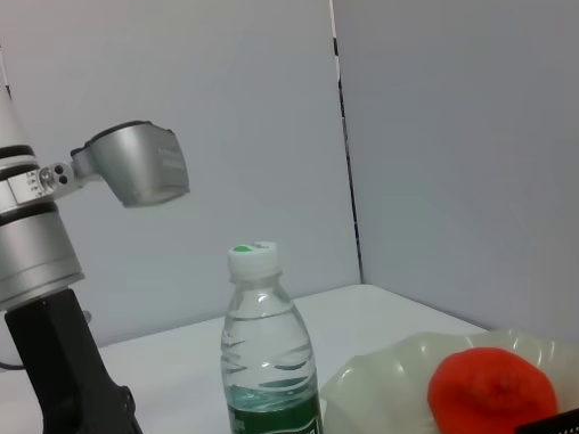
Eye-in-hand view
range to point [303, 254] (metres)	0.940
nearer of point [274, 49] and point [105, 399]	point [105, 399]
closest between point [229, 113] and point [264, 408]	point [264, 408]
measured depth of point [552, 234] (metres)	0.628
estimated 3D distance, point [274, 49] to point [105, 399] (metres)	0.588
